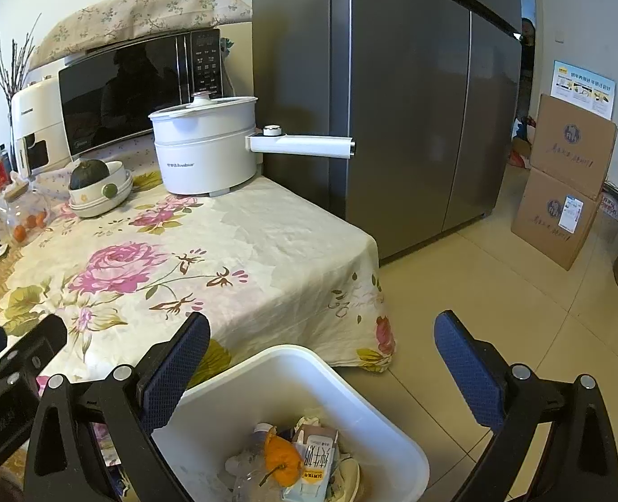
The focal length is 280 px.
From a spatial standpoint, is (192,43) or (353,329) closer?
(353,329)

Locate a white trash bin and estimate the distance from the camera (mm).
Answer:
[306, 363], 286 mm

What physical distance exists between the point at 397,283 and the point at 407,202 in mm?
222

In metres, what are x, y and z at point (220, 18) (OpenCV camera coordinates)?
(-0.219, -0.541, 0.454)

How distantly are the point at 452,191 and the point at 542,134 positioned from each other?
46.7 cm

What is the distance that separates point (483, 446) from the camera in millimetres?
349

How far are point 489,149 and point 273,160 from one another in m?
0.760

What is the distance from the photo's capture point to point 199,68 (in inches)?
21.01

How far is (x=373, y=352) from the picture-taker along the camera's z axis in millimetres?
406

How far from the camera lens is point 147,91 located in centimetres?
50.9

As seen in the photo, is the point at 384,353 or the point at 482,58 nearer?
the point at 384,353

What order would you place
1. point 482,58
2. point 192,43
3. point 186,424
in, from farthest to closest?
point 482,58
point 192,43
point 186,424

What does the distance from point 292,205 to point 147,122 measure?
18.26 inches

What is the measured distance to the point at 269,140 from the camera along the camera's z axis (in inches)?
18.94

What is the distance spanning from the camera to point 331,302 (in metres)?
0.355

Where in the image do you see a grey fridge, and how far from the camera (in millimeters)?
(405, 93), 494 millimeters

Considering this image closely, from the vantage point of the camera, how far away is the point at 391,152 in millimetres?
561

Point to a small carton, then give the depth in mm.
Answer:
[313, 468], 265 mm

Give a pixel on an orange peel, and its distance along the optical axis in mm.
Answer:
(281, 461), 245 mm

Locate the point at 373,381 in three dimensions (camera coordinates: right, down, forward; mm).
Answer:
(127, 265, 507)

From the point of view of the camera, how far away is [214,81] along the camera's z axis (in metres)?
0.573
